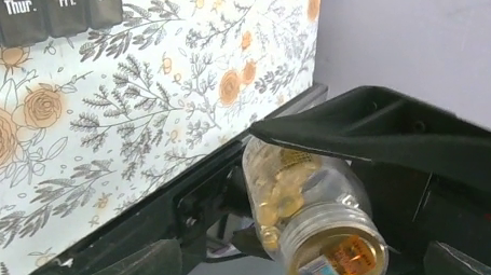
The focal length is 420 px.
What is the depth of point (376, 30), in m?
0.635
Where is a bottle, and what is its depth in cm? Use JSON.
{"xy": [309, 201], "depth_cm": 16.4}
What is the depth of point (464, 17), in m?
0.579
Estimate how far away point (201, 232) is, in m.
0.504
